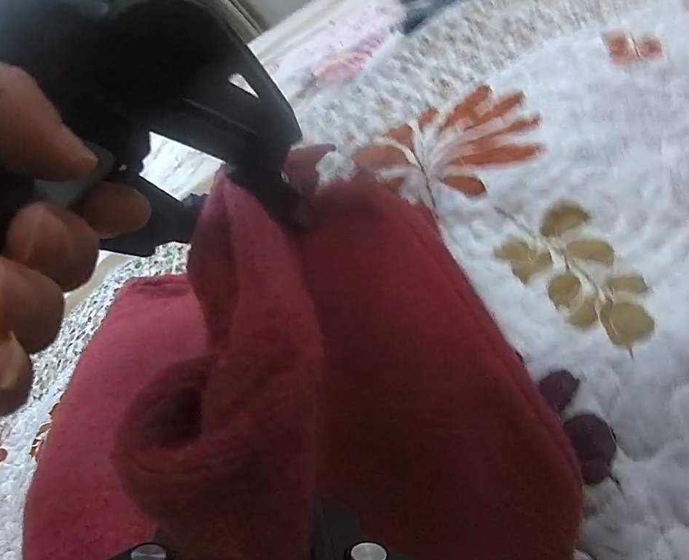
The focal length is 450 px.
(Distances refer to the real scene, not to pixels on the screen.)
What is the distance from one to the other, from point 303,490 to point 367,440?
0.069 meters

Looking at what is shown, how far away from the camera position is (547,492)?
112 millimetres

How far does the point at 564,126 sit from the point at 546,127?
0.012 metres

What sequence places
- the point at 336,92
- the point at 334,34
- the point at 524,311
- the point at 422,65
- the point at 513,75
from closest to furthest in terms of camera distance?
1. the point at 524,311
2. the point at 513,75
3. the point at 422,65
4. the point at 336,92
5. the point at 334,34

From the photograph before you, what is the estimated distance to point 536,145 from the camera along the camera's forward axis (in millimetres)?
244

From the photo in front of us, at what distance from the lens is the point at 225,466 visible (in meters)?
0.065

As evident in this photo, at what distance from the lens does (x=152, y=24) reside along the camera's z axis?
100 millimetres

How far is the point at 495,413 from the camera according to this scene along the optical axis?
0.440ft

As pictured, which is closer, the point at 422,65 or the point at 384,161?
the point at 384,161

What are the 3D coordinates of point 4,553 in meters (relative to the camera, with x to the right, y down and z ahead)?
(-0.265, 0.211, 0.229)

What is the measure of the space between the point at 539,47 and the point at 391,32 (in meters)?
0.312

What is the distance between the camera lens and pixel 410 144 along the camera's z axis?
324mm

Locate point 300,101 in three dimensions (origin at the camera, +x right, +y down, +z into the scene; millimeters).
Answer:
(-50, -240, 569)

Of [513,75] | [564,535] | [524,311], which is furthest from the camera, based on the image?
[513,75]

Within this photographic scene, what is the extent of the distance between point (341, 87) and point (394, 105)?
0.153 metres

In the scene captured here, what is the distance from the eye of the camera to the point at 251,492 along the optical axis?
67 millimetres

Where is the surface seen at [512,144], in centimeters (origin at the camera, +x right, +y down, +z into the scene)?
(10.5, -8.5, 25.6)

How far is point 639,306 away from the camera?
0.148 m

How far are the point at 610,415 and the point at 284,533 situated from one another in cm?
11.8

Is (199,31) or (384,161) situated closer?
(199,31)

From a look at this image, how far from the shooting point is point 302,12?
105.5 cm

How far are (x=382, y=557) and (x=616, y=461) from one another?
93 mm
